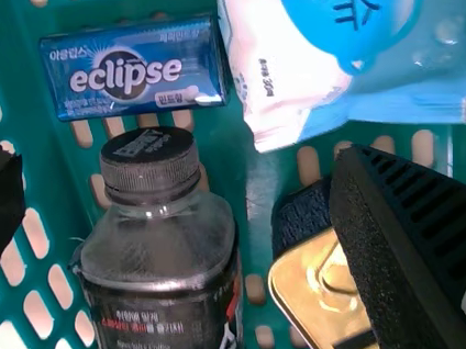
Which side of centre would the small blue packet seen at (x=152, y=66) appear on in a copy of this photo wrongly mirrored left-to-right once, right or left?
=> right
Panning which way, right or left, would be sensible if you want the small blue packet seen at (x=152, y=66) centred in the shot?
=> left
